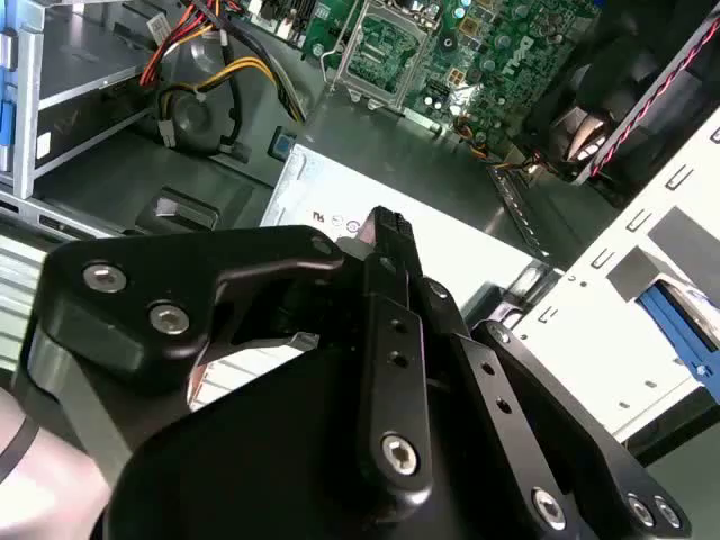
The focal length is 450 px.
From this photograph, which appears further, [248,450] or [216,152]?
[216,152]

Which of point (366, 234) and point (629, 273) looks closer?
point (366, 234)

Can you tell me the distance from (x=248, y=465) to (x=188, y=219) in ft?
0.603

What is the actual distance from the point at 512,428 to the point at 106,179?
27.5cm

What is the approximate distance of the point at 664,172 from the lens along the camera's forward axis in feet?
0.582

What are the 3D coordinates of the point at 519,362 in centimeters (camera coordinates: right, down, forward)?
(4.0, 2.4, 11.0)

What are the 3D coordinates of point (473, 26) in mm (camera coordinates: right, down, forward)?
(74, -156, 284)

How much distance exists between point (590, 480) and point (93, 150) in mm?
320

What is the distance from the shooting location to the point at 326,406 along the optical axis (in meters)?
0.077

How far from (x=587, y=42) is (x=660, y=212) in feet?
0.377

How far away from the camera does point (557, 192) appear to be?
0.900ft

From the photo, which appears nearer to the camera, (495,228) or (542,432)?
(542,432)

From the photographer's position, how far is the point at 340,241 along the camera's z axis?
0.444 feet

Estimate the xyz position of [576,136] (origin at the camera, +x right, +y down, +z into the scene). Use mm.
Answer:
(111, -67, 225)

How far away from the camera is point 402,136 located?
28.1 cm

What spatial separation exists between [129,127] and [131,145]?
2.3 cm

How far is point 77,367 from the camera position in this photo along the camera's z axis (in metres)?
0.069

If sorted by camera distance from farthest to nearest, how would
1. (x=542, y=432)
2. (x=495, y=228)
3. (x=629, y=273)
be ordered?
(x=629, y=273), (x=495, y=228), (x=542, y=432)

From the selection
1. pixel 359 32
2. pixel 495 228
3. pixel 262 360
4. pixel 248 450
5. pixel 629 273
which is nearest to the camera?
pixel 248 450

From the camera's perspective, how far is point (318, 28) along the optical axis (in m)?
0.293

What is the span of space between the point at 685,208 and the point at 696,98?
0.234 metres

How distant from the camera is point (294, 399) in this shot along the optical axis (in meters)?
0.075

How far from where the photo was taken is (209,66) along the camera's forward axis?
0.318 meters
